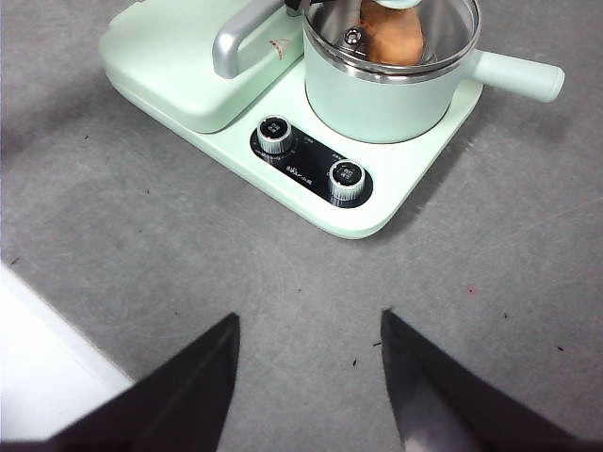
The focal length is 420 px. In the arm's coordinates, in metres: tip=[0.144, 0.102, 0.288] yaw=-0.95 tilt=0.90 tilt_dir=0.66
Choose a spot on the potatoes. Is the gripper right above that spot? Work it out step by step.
Potatoes: at (391, 36)
Where the gripper would land: (324, 423)
Offset right in the image ≈ 0.064 m
Offset up in the image ≈ 0.291 m
Image right, in the arm's axes = (cos(yaw), sin(yaw)) = (cos(-0.95), sin(-0.95)) = (0.582, -0.813)
Image up, in the arm's axes = (-sin(yaw), cos(yaw)) = (0.813, 0.582)
Move = offset right · image right + offset up · image up = 0.064 · (0.582, -0.813) + 0.291 · (0.813, 0.582) = (0.274, 0.117) m
Target = tip + move = (0.144, 0.102) + (0.274, 0.117) = (0.418, 0.219) m
Distance to move = √(0.274² + 0.117²) = 0.298 m
Lined up (within 0.02 m)? 0.298 ≥ 0.02, so no
